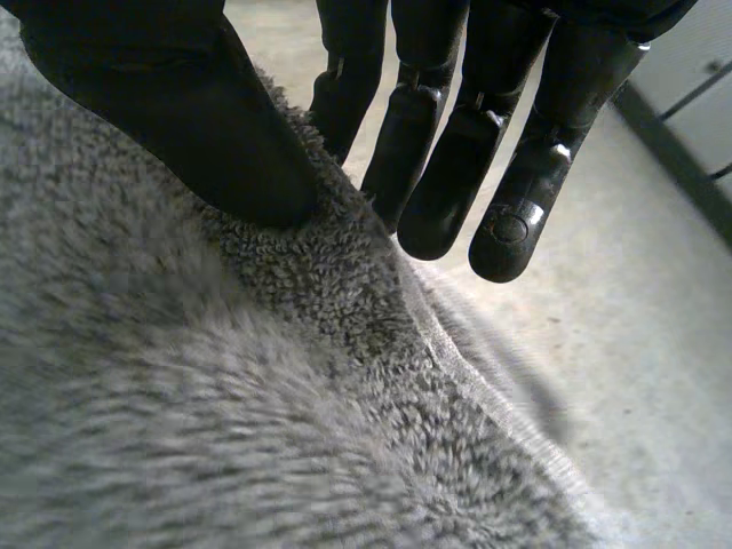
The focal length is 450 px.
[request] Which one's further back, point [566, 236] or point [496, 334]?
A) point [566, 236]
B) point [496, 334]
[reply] A)
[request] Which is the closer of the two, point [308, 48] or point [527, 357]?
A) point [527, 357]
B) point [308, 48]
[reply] A)
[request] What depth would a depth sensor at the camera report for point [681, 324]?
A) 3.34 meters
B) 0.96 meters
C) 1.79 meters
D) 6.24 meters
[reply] B)
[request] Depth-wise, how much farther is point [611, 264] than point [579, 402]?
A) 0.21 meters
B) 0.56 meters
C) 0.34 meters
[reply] A)
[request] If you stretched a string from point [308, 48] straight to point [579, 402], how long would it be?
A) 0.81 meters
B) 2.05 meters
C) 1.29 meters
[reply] A)
